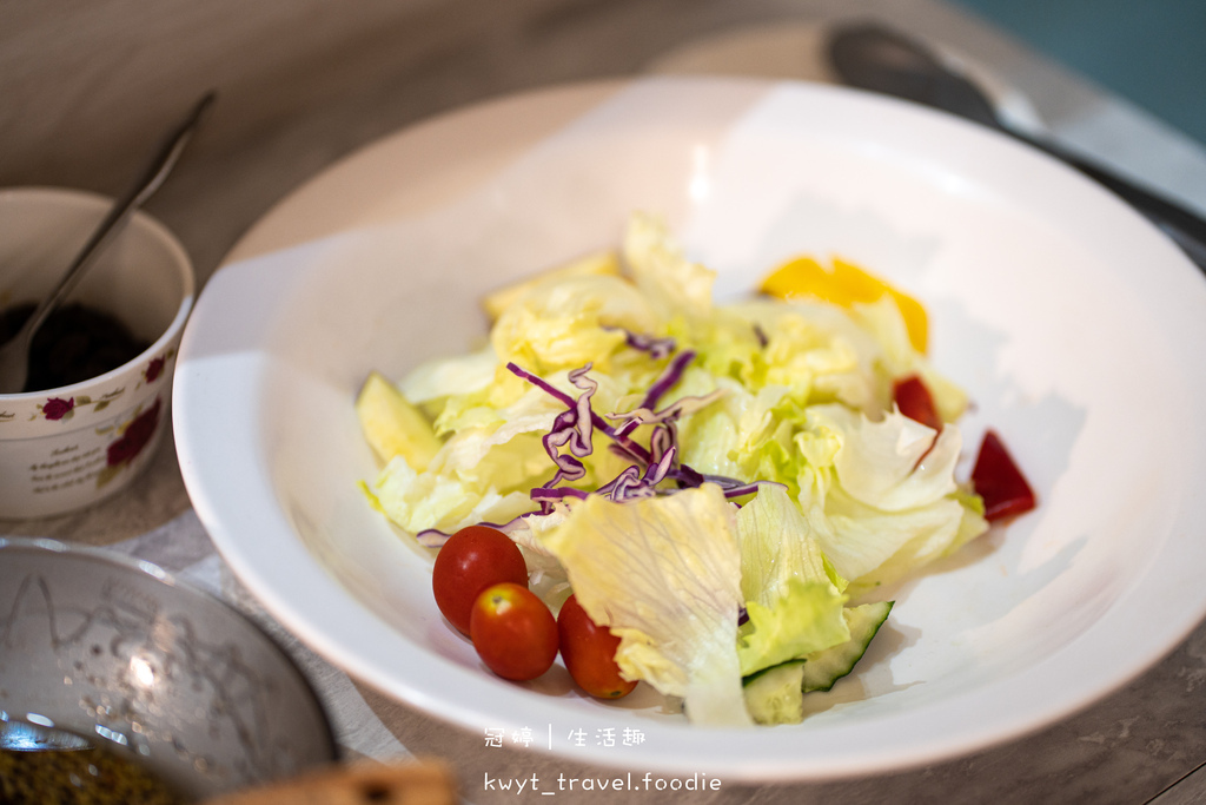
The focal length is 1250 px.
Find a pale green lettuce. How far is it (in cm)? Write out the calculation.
Location: (663, 593)
Opposite edges: (596, 496), (736, 723)
Size in pixels = sqrt((736 - 596)^2 + (723 - 496)^2) = 267 px
True size ≈ 6.3 cm
Distance from the camera = focal length * true size / size in pixels = 1250 * 6.3 / 267 = 29.5 cm
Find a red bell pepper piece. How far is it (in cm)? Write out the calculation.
Location: (1000, 481)
Opposite edges: (985, 434), (1012, 515)
Size in pixels = sqrt((1012 - 985)^2 + (515 - 434)^2) = 85 px
True size ≈ 2.4 cm
Distance from the camera = focal length * true size / size in pixels = 1250 * 2.4 / 85 = 35.3 cm
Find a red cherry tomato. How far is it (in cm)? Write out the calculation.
Location: (472, 569)
Opposite edges: (438, 606), (507, 536)
Size in pixels = sqrt((507 - 438)^2 + (606 - 536)^2) = 98 px
True size ≈ 2.4 cm
Distance from the camera = focal length * true size / size in pixels = 1250 * 2.4 / 98 = 30.6 cm
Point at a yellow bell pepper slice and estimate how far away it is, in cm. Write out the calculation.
Location: (845, 291)
Opposite edges: (773, 270), (926, 317)
Size in pixels = sqrt((926 - 773)^2 + (317 - 270)^2) = 160 px
True size ≈ 5.2 cm
Distance from the camera = focal length * true size / size in pixels = 1250 * 5.2 / 160 = 40.6 cm
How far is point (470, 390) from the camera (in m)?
0.352
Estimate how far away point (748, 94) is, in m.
0.426
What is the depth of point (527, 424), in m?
0.329
